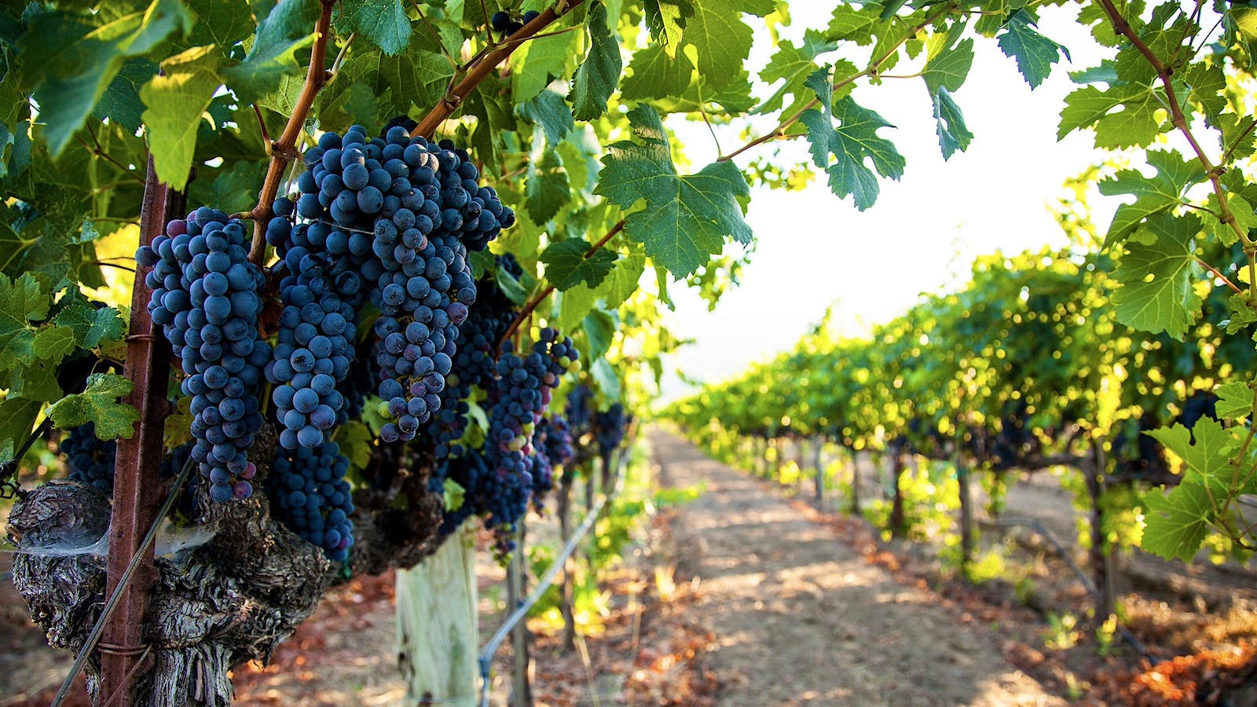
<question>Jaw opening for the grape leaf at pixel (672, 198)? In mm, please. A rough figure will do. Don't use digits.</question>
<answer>One hundred fourteen millimetres.</answer>
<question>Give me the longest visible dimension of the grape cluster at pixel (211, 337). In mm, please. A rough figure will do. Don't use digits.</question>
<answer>One hundred eighty-three millimetres.</answer>
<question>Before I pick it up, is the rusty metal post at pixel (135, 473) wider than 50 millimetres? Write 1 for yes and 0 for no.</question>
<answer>0</answer>
